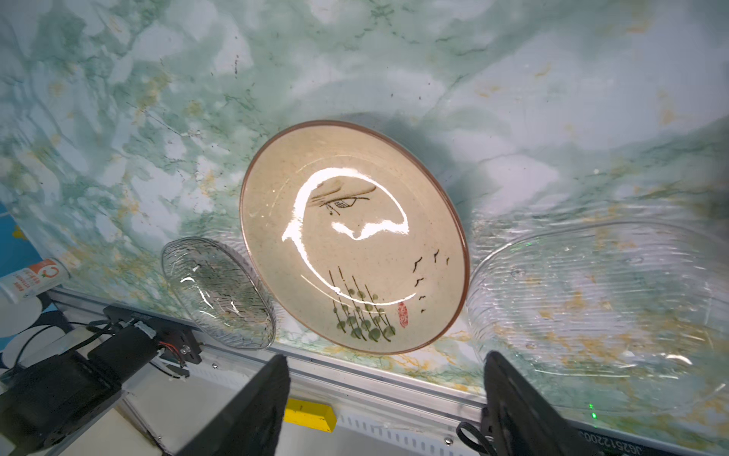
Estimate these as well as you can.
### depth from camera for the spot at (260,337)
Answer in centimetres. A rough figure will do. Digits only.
32

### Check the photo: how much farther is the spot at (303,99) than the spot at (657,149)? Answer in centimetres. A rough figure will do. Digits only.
5

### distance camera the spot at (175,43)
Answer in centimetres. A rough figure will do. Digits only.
19

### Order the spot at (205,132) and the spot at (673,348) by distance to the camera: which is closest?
spot at (673,348)

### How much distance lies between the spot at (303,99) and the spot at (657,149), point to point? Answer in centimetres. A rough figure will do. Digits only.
21

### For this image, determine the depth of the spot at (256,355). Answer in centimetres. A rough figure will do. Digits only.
36

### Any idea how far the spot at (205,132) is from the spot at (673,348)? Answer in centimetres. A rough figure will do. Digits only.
38

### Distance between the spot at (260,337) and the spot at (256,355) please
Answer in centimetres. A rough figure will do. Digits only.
6

